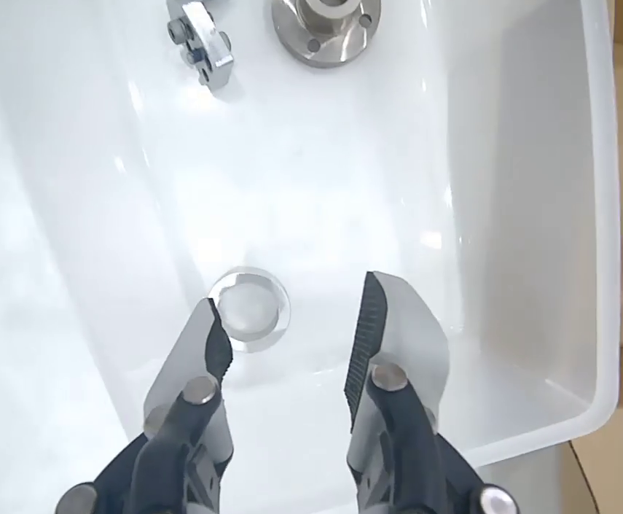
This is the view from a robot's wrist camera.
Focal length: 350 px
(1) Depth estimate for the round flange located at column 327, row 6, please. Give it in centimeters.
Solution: I'd say 17.2 centimeters.
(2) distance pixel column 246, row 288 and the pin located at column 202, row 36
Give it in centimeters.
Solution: approx 13.1 centimeters
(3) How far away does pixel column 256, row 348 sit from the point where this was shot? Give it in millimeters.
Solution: Close to 216 millimeters.
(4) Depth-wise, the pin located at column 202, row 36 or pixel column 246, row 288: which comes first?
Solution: The pin located at column 202, row 36 is nearer.
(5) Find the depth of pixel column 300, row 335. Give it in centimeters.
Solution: Close to 21.8 centimeters.
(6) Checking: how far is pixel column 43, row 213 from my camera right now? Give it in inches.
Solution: It's about 7.5 inches away.
